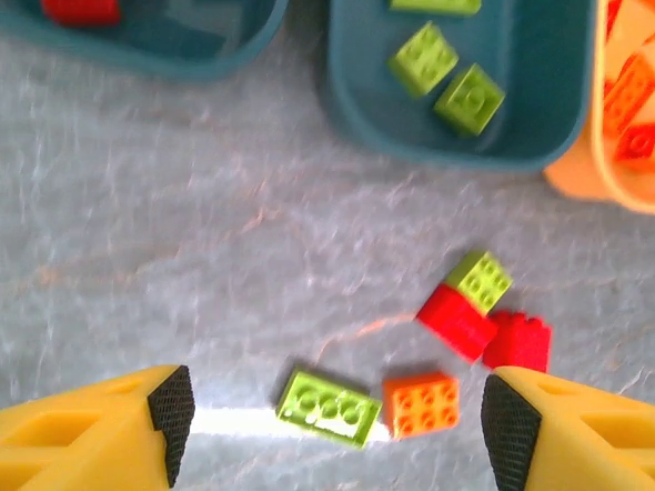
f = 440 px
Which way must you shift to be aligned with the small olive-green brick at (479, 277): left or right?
right
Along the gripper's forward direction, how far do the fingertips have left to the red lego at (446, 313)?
about 17.3 centimetres
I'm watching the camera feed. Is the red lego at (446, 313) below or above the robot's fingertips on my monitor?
above
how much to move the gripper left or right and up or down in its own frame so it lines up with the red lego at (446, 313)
7.4 centimetres right, 11.1 centimetres down
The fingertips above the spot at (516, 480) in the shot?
yes
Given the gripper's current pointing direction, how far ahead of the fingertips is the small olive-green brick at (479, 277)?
about 18.7 centimetres
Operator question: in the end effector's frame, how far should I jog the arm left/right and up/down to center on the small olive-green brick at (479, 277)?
9.7 centimetres right, 9.0 centimetres down
